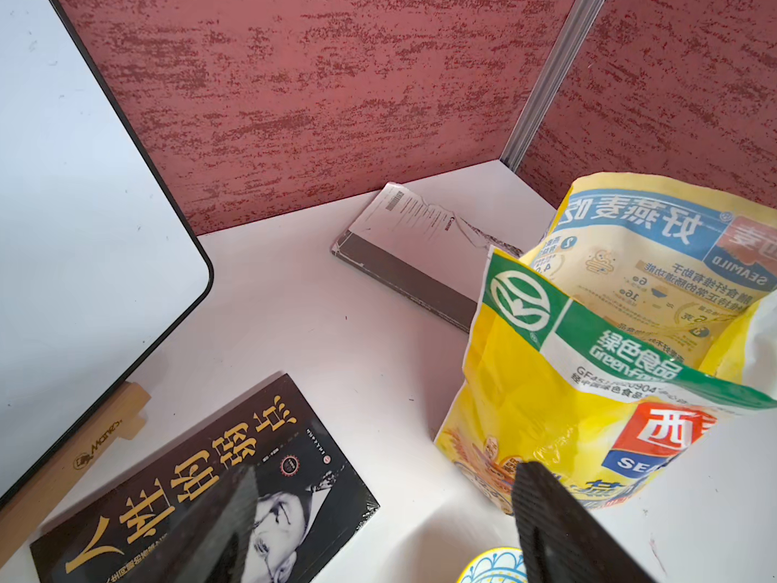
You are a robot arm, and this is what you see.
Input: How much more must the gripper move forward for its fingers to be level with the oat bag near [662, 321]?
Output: Looks like 0.135 m.
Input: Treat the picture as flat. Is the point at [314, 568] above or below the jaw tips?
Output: The point at [314, 568] appears below the jaw tips in the picture.
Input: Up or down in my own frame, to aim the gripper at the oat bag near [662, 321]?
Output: You'd move down.
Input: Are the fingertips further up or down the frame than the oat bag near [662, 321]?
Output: In the frame, the fingertips appear further down.
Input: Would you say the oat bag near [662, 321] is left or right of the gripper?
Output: Pretty sure it's right.
